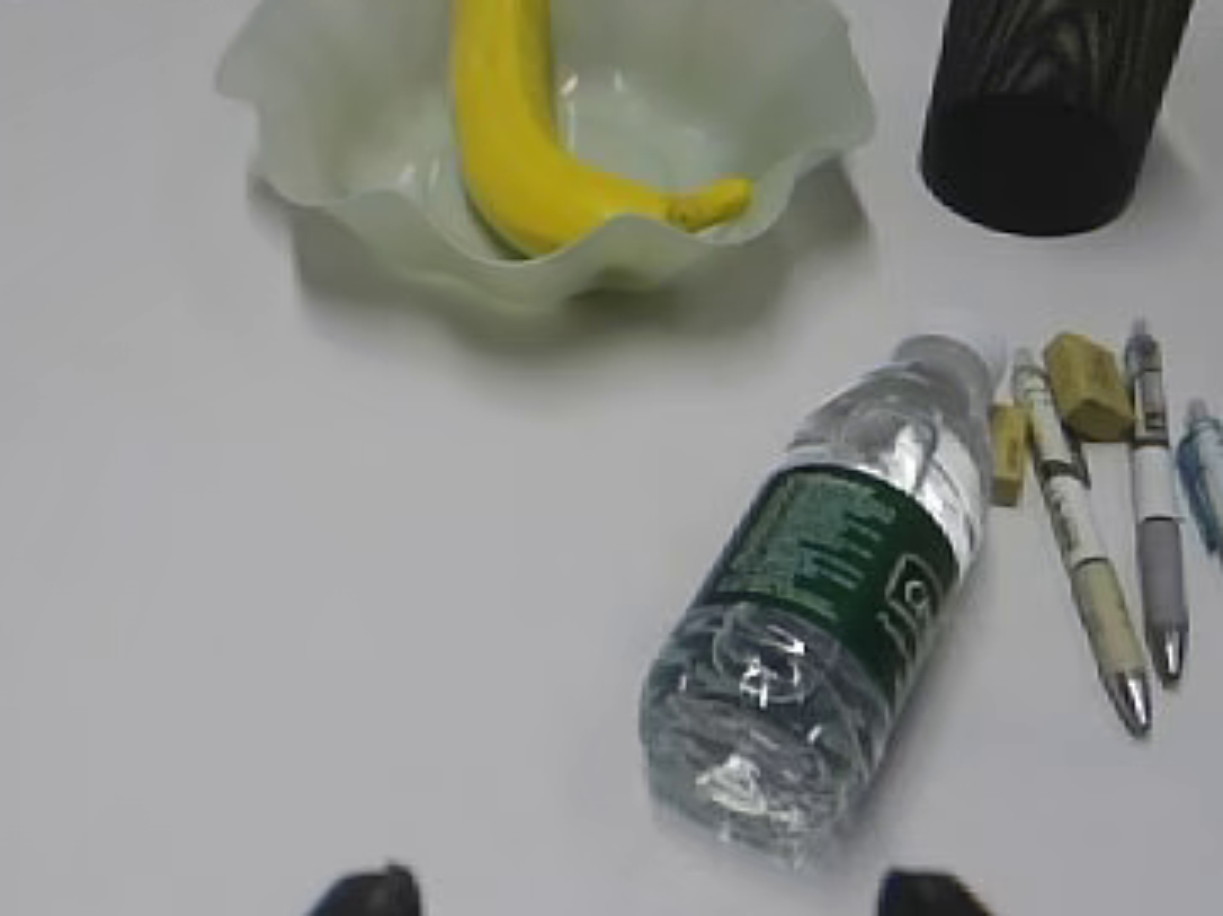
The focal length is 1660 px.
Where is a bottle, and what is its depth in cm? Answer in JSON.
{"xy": [782, 681], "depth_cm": 37.8}
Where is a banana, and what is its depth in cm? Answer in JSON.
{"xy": [532, 190], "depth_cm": 53.6}
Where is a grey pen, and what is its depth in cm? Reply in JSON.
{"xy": [1207, 461], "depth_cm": 49.6}
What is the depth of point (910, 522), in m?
0.413
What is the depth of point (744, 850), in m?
0.406
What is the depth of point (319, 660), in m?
0.442
